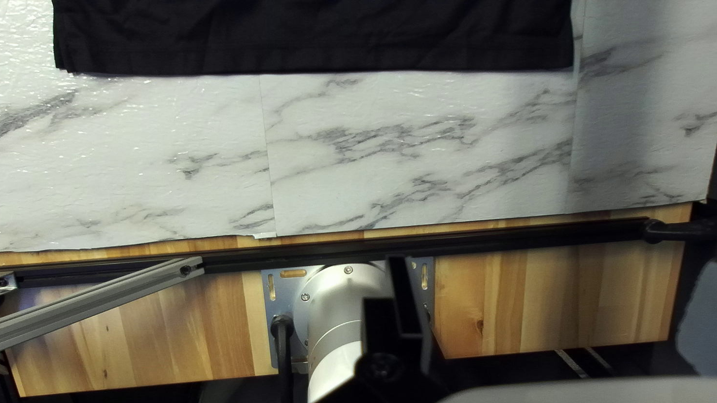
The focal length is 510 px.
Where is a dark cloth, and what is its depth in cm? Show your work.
Location: (119, 37)
Opposite edges: (54, 37), (571, 37)
Size in the image = 571 - 54 = 517 px
True size: about 47.1 cm
Depth = focal length * true size / size in the image = 510 * 47.1 / 517 = 46.5 cm
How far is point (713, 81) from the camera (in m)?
0.51
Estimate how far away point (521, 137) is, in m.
0.51
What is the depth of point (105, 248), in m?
0.53
